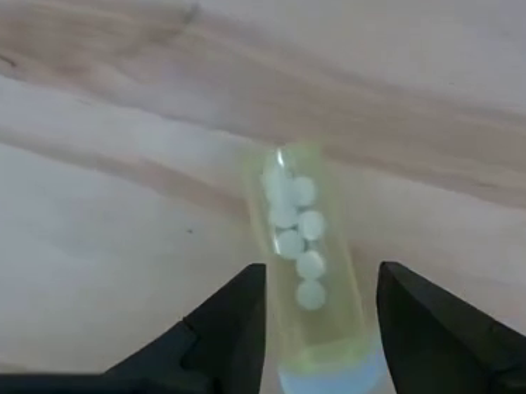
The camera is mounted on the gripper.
### How far does the arm still need to advance before the fingertips are even with the yellowish bottle at [308, 280] (cm)?
1.6 centimetres.

### Estimate the left/right move needed to align the gripper with the yellowish bottle at [308, 280]. (Unit: cm)
Left 0.4 centimetres.

